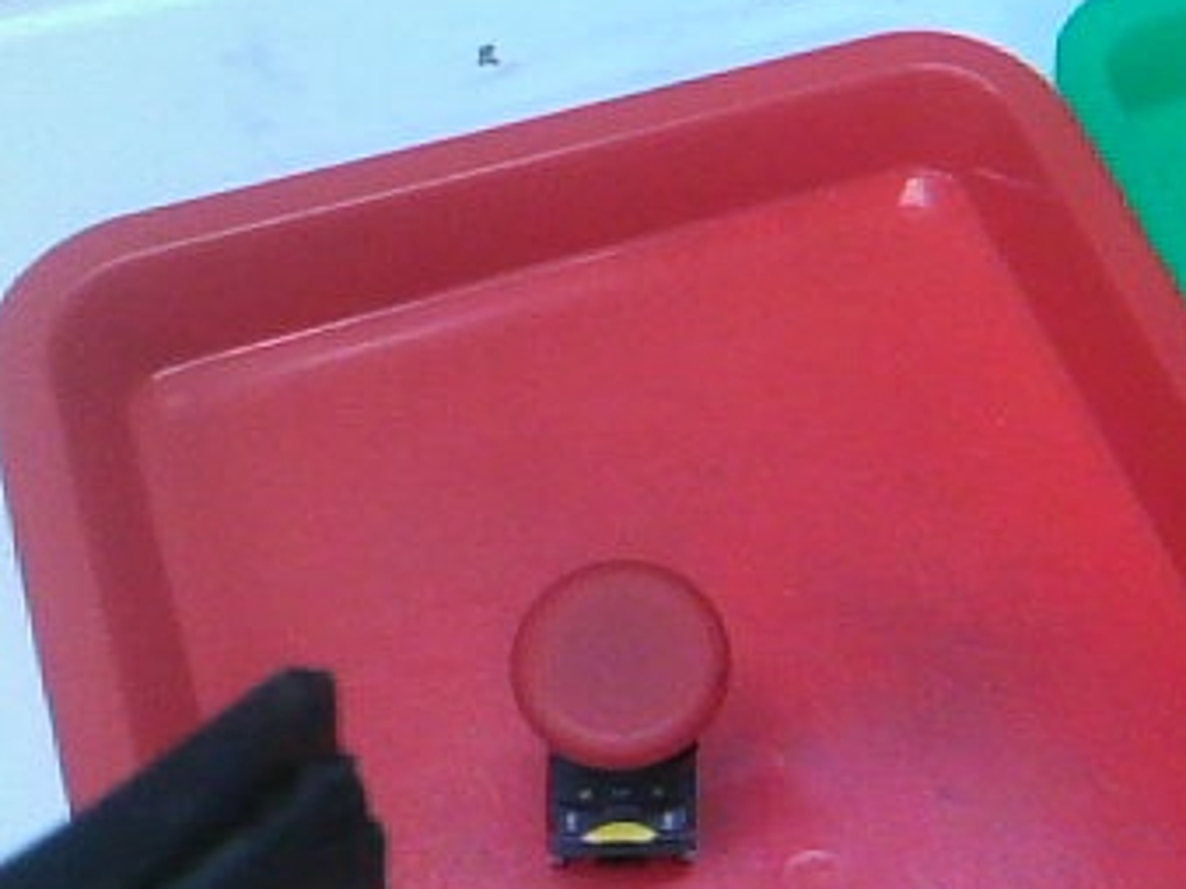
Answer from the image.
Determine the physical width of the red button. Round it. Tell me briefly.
Around 4cm, I'd say.
